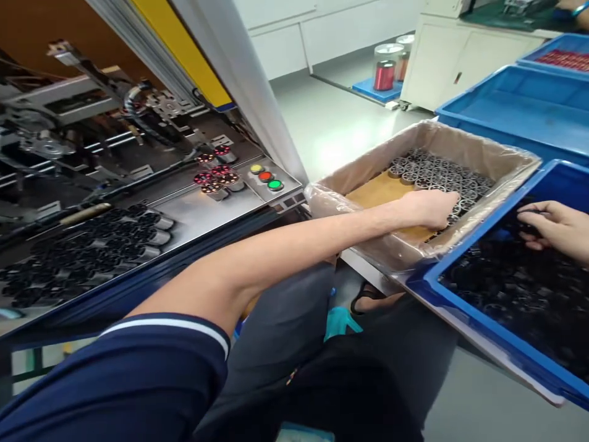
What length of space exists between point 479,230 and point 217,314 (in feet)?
1.156

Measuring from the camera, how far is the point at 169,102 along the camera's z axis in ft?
1.180

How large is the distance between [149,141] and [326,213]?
48.6 centimetres

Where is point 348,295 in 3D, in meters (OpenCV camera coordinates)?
(0.304, 0.561, 1.048)

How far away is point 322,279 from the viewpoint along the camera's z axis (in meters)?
0.404

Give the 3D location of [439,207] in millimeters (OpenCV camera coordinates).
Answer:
(209, -27, 243)

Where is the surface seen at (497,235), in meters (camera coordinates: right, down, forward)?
(0.458, 0.043, 0.350)

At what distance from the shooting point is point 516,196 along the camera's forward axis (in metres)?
0.249

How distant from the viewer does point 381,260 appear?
1.086 feet

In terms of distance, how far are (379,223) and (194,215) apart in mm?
394

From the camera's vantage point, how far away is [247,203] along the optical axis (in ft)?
1.489

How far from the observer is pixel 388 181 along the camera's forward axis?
438 millimetres

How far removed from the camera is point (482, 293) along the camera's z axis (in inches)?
9.98

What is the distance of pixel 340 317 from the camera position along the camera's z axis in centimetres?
79.5

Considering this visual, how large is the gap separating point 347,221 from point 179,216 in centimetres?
38.7

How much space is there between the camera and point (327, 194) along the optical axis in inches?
12.89
